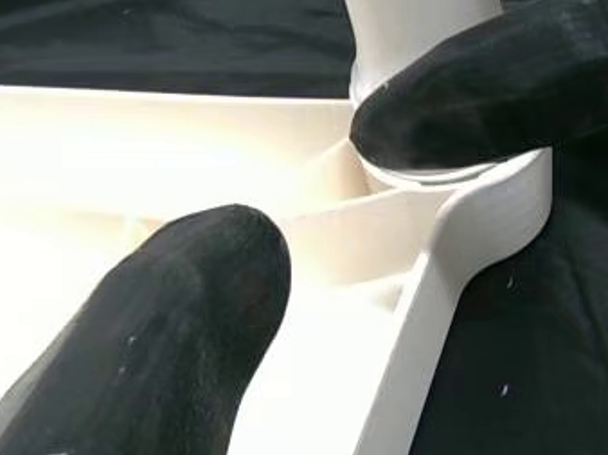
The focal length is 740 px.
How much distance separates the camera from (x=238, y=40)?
33.2 centimetres

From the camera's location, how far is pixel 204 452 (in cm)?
7.4

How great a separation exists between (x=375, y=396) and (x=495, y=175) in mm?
67

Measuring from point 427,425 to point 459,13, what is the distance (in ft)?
0.331

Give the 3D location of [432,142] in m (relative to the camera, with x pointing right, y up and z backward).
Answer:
(0.025, 0.016, -0.139)

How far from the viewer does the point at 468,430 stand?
0.545 ft

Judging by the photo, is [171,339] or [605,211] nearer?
[171,339]

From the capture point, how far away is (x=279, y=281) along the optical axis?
0.100 metres

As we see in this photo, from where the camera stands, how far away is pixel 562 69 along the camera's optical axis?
4.58 inches

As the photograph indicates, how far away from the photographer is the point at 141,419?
2.51 inches

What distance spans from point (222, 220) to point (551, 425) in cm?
10.3

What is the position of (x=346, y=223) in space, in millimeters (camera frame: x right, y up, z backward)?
(11, 1, -190)

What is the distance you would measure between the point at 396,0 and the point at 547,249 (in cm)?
8.0

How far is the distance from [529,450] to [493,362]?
0.026 meters

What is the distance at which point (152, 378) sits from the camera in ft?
0.217

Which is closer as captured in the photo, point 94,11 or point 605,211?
point 605,211

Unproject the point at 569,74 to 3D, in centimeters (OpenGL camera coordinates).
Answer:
(4.4, 2.6, -11.6)

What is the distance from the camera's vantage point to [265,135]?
0.229 meters

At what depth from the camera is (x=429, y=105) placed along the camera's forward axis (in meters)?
0.133

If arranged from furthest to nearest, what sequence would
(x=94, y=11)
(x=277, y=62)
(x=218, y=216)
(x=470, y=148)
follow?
(x=94, y=11), (x=277, y=62), (x=470, y=148), (x=218, y=216)

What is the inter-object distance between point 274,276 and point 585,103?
0.205 feet

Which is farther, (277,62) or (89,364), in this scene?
(277,62)

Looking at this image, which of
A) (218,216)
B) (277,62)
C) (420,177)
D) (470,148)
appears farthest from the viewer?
(277,62)
